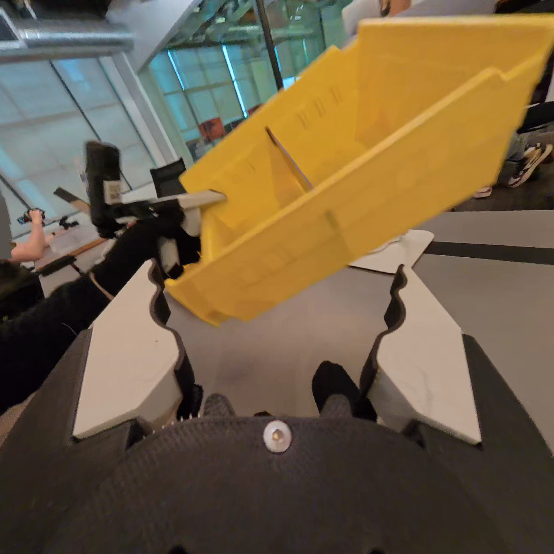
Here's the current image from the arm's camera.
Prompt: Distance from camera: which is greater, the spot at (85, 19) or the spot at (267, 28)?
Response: spot at (85, 19)

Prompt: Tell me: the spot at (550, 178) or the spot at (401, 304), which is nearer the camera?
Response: spot at (401, 304)

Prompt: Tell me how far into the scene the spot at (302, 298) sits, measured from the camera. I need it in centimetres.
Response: 45.7

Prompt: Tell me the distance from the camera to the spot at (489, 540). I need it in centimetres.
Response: 3.8

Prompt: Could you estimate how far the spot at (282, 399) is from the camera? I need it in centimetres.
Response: 30.3

